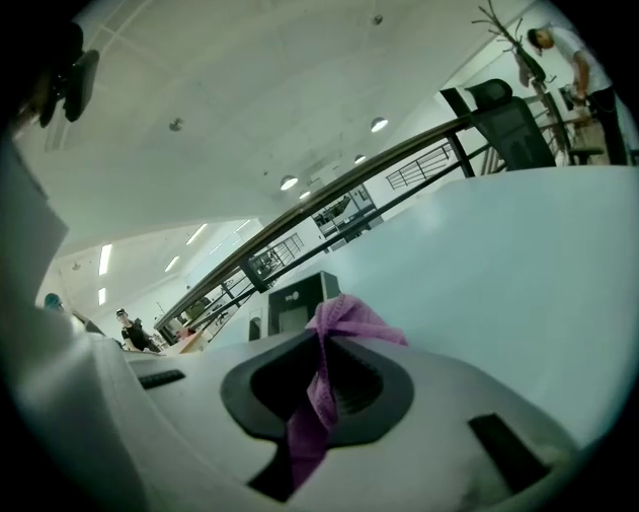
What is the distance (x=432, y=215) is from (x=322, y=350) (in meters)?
0.443

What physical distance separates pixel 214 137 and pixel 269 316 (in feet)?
11.641

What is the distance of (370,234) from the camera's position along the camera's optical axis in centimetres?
55.3

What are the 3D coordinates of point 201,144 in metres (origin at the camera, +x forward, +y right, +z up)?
(1.986, -2.190, 2.041)

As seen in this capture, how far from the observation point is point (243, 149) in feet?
9.408

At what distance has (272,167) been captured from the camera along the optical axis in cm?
417.4

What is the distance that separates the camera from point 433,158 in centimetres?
343.9

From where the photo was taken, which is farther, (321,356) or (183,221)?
(183,221)

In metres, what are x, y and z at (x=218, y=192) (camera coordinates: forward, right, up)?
(3.031, -2.382, 1.489)

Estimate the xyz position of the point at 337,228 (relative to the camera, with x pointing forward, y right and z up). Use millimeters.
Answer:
(7289, 886, 1331)

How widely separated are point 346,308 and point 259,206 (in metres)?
5.399

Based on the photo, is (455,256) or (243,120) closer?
(455,256)

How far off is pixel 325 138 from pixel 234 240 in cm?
465.5

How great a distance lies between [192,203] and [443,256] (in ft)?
12.038

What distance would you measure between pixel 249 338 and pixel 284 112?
407.6cm

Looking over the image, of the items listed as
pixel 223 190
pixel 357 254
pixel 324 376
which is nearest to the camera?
pixel 324 376

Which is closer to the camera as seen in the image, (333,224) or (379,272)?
(379,272)

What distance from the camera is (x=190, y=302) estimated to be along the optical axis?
37.29 inches

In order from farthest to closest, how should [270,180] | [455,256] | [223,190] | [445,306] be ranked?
1. [270,180]
2. [223,190]
3. [455,256]
4. [445,306]

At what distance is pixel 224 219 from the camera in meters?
3.510

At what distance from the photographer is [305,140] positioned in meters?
3.818

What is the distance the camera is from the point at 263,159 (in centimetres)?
363.5

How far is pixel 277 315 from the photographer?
6.76 inches
